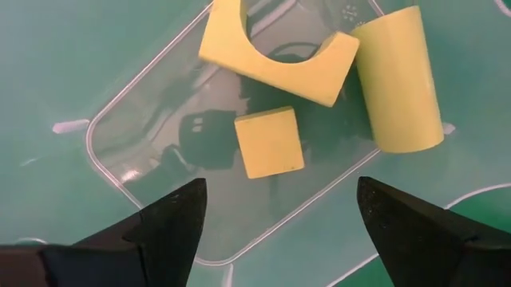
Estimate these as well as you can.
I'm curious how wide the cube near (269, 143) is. roughly 3.0 cm
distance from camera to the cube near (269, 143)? roughly 12.9 cm
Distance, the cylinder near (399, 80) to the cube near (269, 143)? roughly 6.3 cm
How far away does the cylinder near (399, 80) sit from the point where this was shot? roughly 10.7 cm
